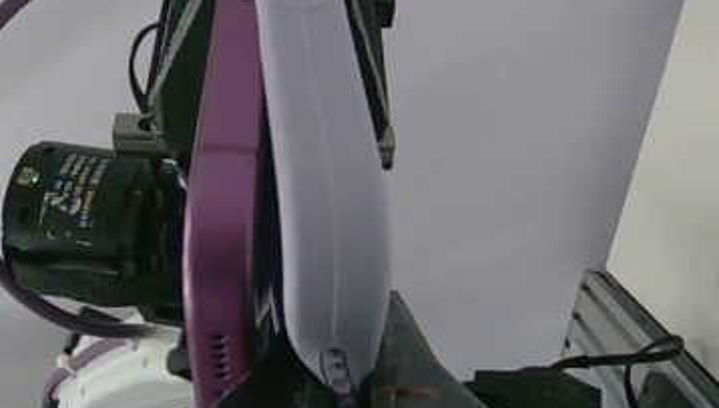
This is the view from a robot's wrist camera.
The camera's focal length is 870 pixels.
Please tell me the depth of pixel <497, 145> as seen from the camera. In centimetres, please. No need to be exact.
Around 80cm.
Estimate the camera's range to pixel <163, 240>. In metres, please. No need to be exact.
Approximately 0.31m.
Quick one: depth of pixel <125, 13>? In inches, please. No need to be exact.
The depth is 31in.
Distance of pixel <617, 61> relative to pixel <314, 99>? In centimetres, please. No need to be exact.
approx 73cm
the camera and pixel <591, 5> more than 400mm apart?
yes
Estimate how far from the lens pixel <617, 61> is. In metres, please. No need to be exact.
Roughly 0.78m.
